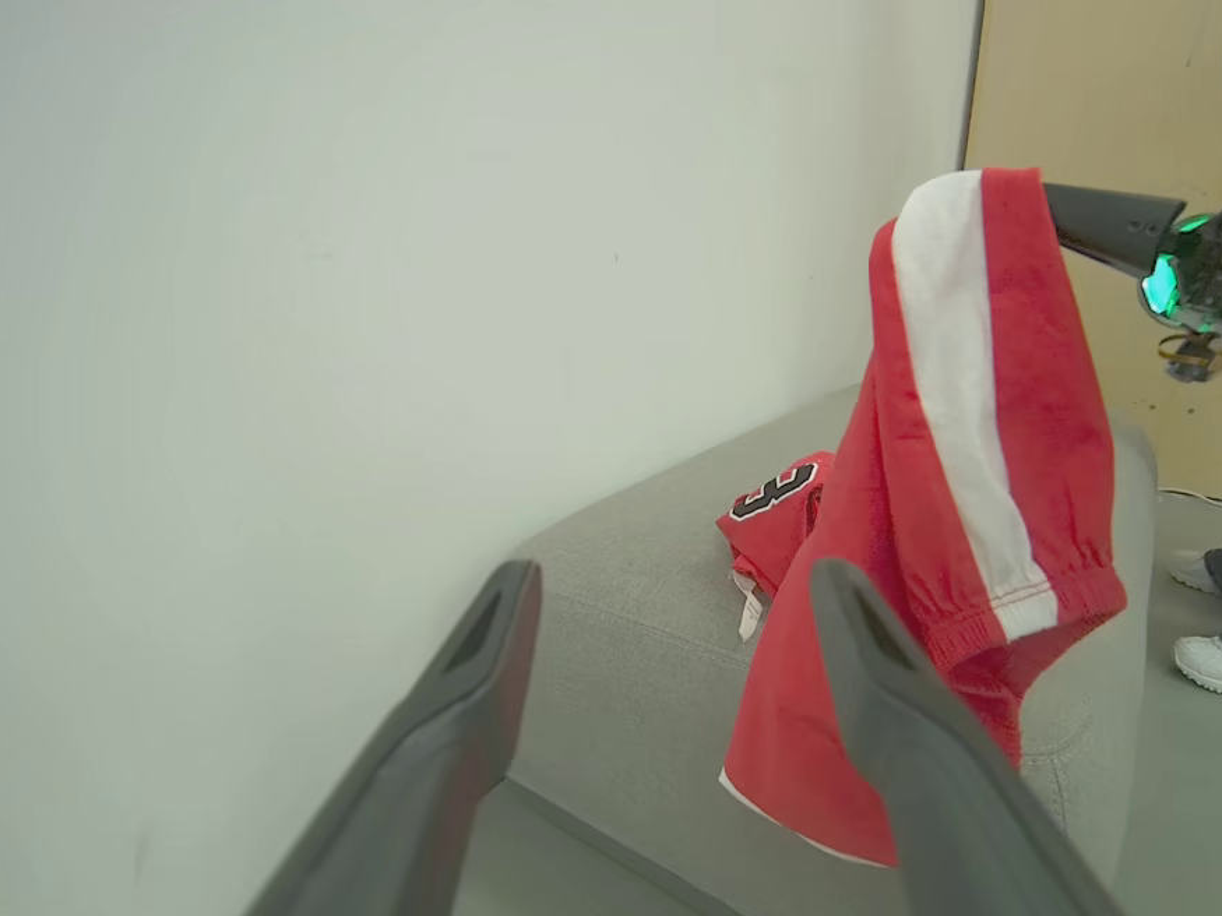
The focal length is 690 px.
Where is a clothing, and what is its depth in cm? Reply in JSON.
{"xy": [965, 504], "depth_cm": 26.4}
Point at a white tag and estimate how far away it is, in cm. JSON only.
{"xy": [742, 581], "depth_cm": 53.2}
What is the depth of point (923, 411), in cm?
26.8
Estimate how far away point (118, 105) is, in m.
0.362
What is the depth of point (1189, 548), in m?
1.369
